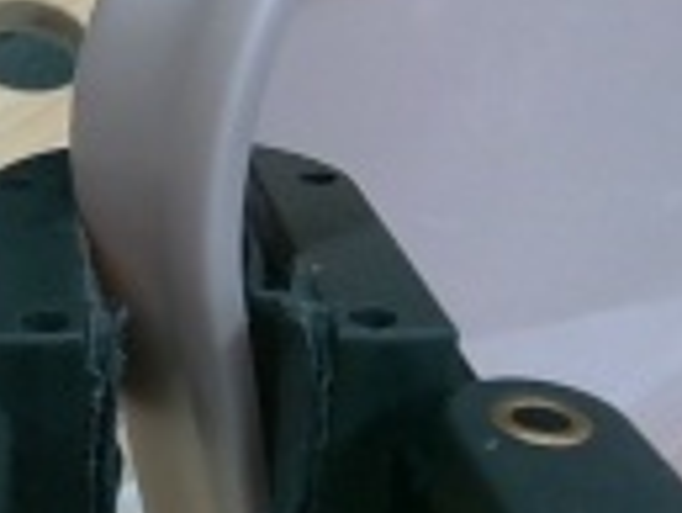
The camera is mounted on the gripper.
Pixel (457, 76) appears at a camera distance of 18 cm.
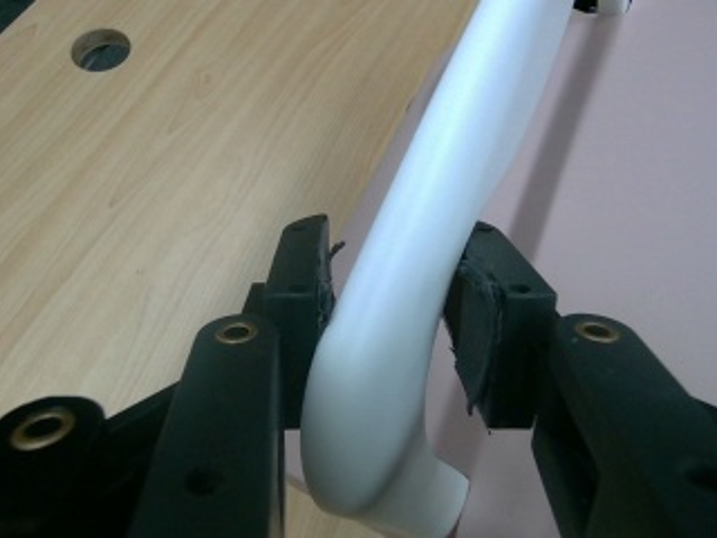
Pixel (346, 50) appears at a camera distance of 43 cm.
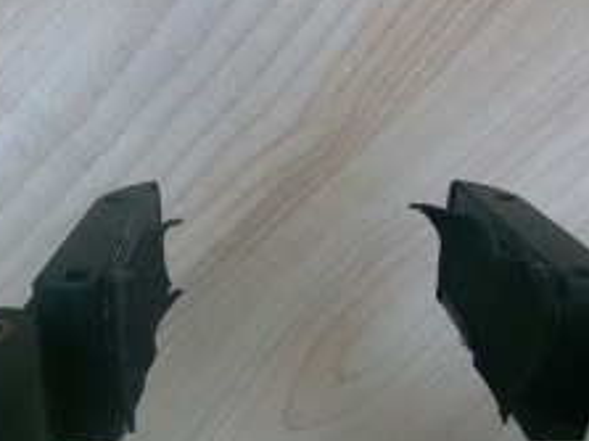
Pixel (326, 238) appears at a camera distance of 17 cm.
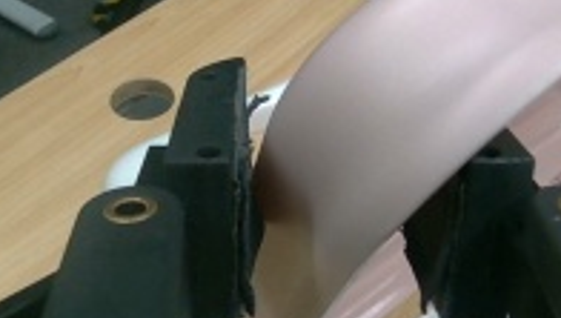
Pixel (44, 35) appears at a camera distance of 163 cm.
